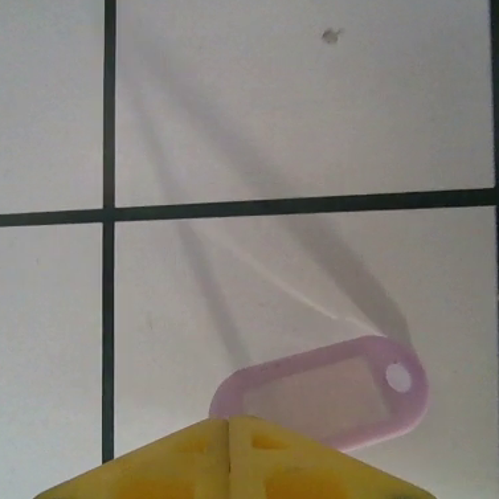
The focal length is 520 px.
* **the lilac-pink key seen at (324, 396) lateral side:** right
* **depth to the lilac-pink key seen at (324, 396) (meters):** 0.125
